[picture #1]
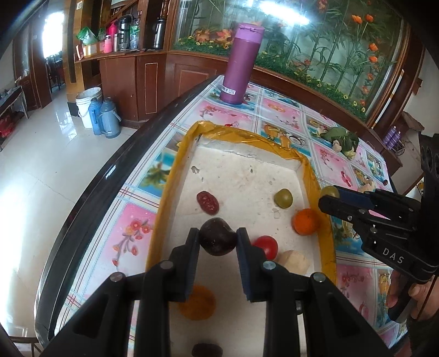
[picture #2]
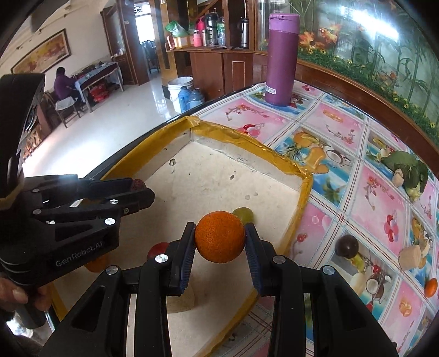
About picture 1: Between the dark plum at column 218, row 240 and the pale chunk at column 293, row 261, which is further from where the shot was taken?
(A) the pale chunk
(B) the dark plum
(A)
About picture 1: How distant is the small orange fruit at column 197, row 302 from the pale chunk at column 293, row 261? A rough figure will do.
4 in
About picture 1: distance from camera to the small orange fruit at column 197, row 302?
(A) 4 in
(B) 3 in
(A)
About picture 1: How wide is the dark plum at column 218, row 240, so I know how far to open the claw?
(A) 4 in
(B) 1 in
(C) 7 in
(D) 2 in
(B)
